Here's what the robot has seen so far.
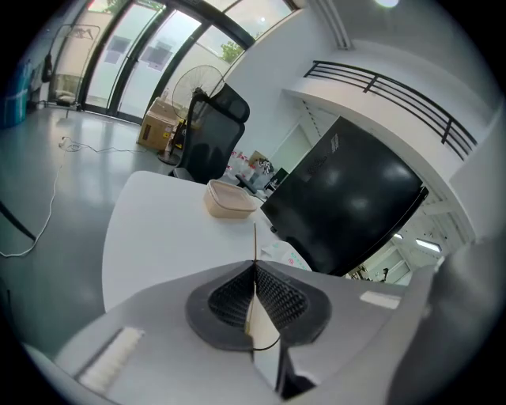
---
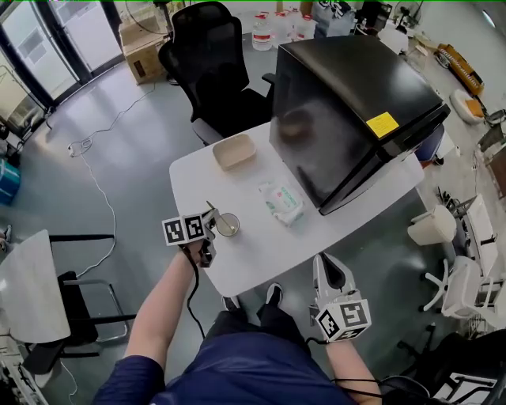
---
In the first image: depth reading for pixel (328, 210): 32.9 centimeters
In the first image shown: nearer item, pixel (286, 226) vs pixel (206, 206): pixel (206, 206)
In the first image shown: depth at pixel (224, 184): 37.9 centimeters
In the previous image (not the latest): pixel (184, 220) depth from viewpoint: 24.2 centimeters
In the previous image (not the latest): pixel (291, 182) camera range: 41.0 centimeters
